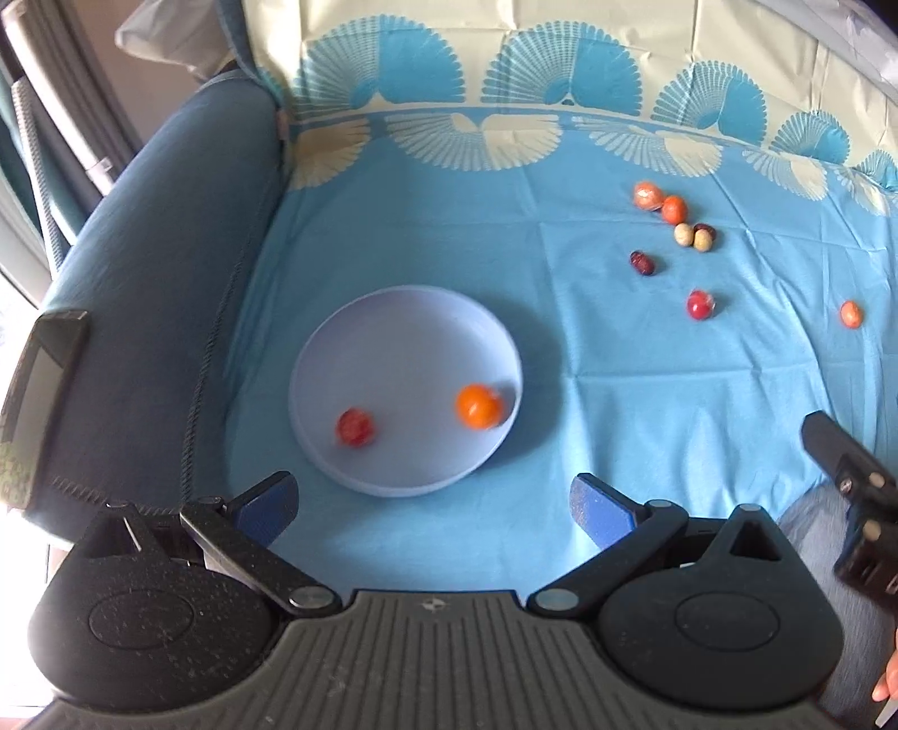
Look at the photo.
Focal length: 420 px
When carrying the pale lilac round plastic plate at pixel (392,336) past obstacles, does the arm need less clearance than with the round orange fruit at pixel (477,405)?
No
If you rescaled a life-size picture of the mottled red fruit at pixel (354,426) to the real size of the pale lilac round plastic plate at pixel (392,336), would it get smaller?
No
